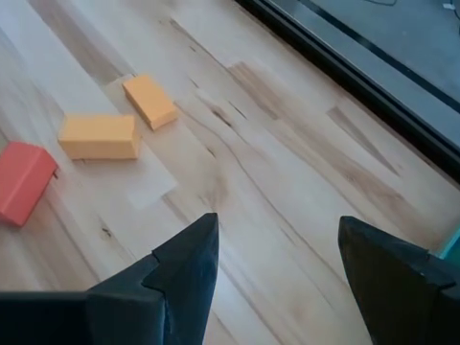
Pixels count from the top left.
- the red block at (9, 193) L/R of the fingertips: Left
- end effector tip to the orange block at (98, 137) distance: 22 centimeters
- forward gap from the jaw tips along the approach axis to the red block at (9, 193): 12 centimeters
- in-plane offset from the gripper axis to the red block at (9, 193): Left: 20 centimeters / down: 4 centimeters
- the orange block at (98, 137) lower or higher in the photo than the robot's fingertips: Higher
